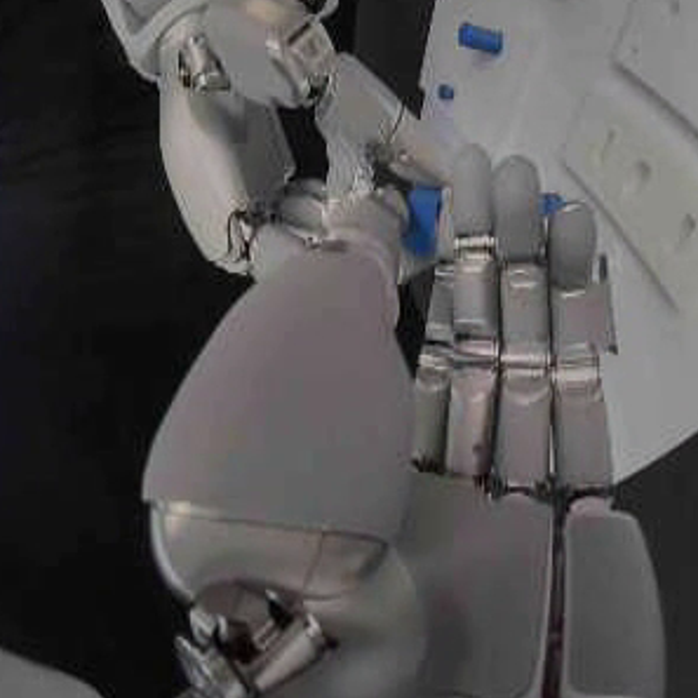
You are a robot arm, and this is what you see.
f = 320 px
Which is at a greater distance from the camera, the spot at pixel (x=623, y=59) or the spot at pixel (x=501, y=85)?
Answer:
the spot at pixel (x=501, y=85)
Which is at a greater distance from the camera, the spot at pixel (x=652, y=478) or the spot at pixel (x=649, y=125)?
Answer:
the spot at pixel (x=652, y=478)
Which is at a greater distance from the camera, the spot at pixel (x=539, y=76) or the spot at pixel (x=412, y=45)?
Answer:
the spot at pixel (x=412, y=45)
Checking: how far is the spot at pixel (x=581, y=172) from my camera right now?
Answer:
about 0.156 meters
